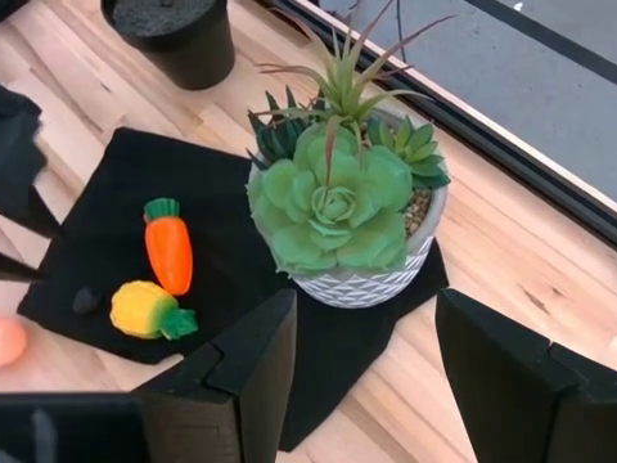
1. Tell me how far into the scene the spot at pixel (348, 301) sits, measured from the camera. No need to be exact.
336 mm
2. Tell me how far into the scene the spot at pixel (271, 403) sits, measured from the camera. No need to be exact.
78 mm
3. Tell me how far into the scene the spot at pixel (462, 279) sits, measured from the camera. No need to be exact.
374 mm
